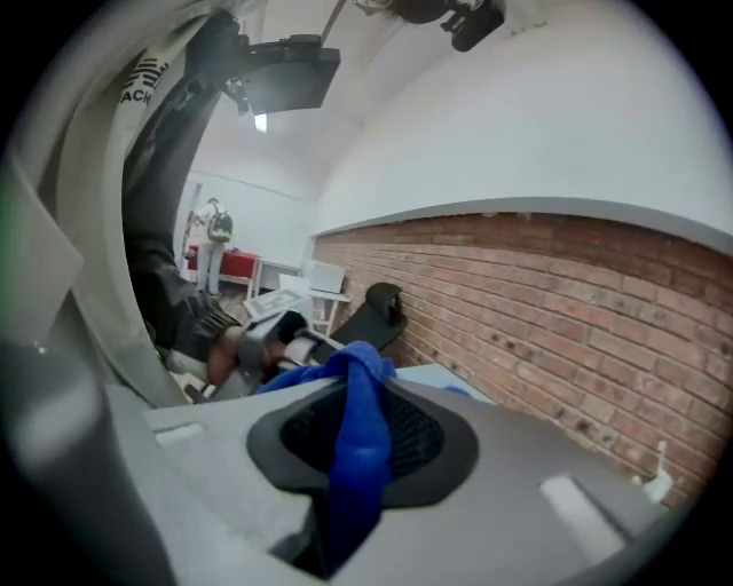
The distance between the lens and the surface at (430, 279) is 82cm.
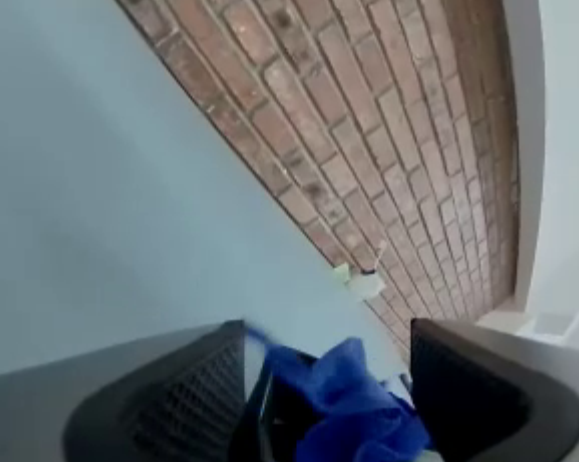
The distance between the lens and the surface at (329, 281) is 70cm.
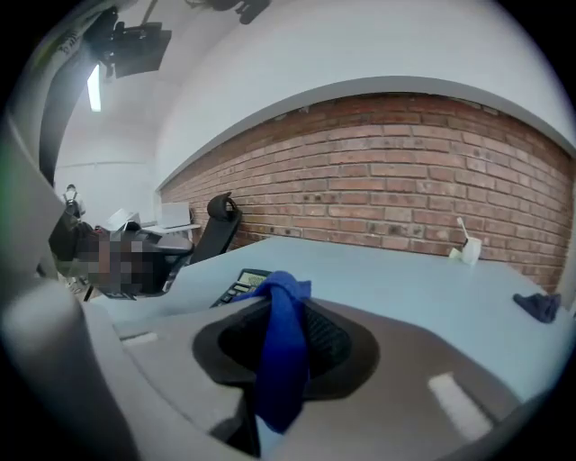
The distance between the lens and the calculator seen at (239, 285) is 24cm.
